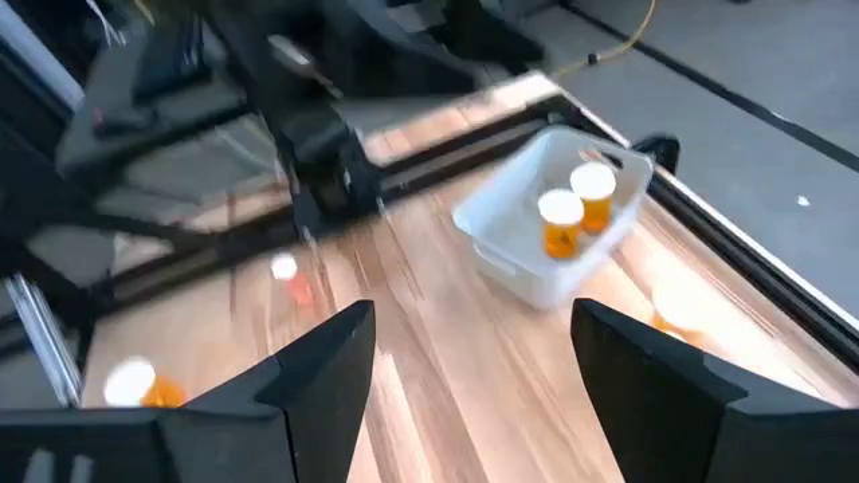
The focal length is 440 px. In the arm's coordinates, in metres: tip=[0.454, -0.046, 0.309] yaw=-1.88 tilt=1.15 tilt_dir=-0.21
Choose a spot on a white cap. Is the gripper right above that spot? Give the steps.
White cap: pixel (559, 203)
Going straight down, the gripper lands: below the image
Gap right in the image ≈ 0.072 m
Gap up in the image ≈ 0.292 m
Image right, in the arm's axes = (cos(yaw), sin(yaw)) = (cos(-1.88), sin(-1.88)) = (-0.304, -0.953)
Image up, in the arm's axes = (-sin(yaw), cos(yaw)) = (0.953, -0.304)
Move = gap right × image right + gap up × image up = 0.072 × (-0.304, -0.953) + 0.292 × (0.953, -0.304) = (0.256, -0.157) m
New position = tip + move = (0.454, -0.046) + (0.256, -0.157) = (0.710, -0.203) m
Distance to move = √(0.256² + (-0.157)²) = 0.300 m
Lined up (within 0.02 m)? 0.300 ≥ 0.02, so no
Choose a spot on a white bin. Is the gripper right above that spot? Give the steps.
White bin: pixel (497, 216)
Going straight down, the gripper lands: below the image
Gap right in the image ≈ 0.005 m
Gap up in the image ≈ 0.326 m
Image right, in the arm's axes = (cos(yaw), sin(yaw)) = (cos(-1.88), sin(-1.88)) = (-0.304, -0.953)
Image up, in the arm's axes = (-sin(yaw), cos(yaw)) = (0.953, -0.304)
Move = gap right × image right + gap up × image up = 0.005 × (-0.304, -0.953) + 0.326 × (0.953, -0.304) = (0.309, -0.104) m
New position = tip + move = (0.454, -0.046) + (0.309, -0.104) = (0.763, -0.150) m
Distance to move = √(0.309² + (-0.104)²) = 0.326 m
Lined up (within 0.02 m)? 0.326 ≥ 0.02, so no
